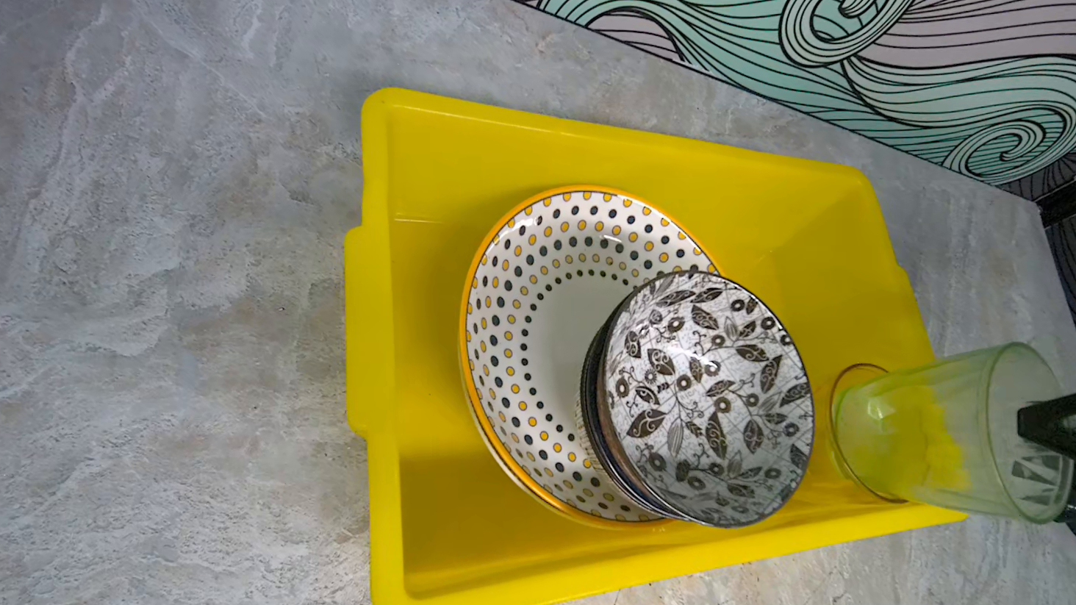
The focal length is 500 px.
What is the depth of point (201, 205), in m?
0.30
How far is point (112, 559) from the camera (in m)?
0.24
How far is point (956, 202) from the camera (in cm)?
60.0
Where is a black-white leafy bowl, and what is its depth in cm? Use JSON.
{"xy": [696, 386], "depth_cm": 28.7}
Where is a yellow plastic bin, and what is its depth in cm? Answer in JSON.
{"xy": [818, 230], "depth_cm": 40.7}
